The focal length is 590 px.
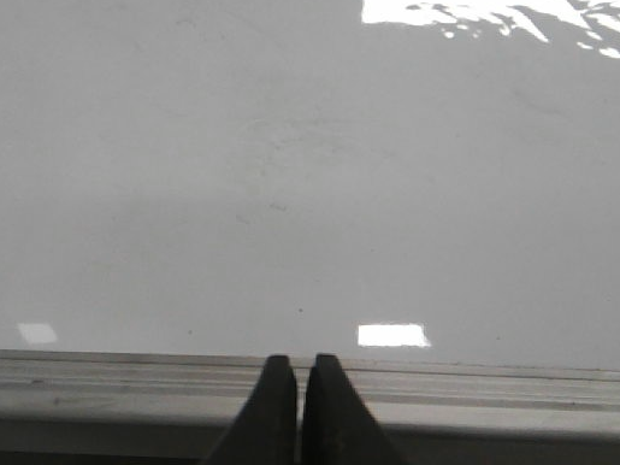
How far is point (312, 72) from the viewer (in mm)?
205

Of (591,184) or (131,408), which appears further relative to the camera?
(591,184)

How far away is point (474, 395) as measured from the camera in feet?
0.601

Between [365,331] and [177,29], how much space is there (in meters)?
0.123

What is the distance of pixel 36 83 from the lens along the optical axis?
21.0 centimetres

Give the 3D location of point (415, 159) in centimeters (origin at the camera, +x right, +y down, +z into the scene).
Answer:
(3.6, -2.5, 20.0)

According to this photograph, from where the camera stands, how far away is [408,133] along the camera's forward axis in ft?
0.661

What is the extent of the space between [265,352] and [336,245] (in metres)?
0.043

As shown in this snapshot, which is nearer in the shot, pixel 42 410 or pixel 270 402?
pixel 270 402

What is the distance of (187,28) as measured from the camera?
0.209 meters

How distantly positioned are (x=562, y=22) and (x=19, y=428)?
0.213 meters

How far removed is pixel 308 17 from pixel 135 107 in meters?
0.068

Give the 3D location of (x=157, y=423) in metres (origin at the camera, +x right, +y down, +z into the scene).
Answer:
(-0.044, 0.055, 0.173)

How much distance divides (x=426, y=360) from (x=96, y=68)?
151 mm

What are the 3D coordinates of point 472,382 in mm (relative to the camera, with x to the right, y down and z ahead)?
(51, 47, 188)

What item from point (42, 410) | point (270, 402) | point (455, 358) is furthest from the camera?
point (455, 358)

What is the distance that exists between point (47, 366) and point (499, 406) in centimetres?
13.7

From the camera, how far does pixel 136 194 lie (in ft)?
0.674

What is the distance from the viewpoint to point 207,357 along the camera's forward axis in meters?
0.197

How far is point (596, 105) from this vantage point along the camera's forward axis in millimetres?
198

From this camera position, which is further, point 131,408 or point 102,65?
point 102,65

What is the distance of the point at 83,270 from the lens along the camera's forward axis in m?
0.205

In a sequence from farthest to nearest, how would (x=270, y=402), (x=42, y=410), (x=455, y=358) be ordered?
(x=455, y=358), (x=42, y=410), (x=270, y=402)
